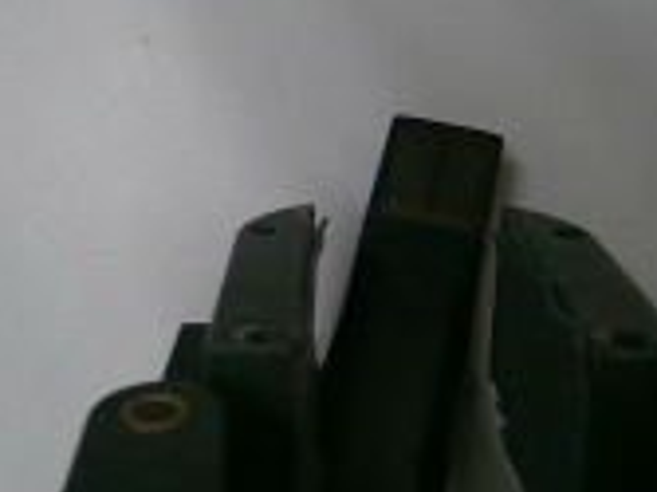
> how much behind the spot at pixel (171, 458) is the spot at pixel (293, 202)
by 62 mm
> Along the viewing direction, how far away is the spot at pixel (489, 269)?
I'd say 99 mm.
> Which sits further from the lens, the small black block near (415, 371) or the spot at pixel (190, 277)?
My answer is the spot at pixel (190, 277).
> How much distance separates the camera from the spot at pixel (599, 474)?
71 mm.
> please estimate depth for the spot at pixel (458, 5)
About 132 mm.
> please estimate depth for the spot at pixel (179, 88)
Approximately 131 mm.
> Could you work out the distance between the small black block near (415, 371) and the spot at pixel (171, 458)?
Straight line: 34 mm.
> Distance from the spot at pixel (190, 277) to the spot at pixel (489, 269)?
It's about 45 mm.
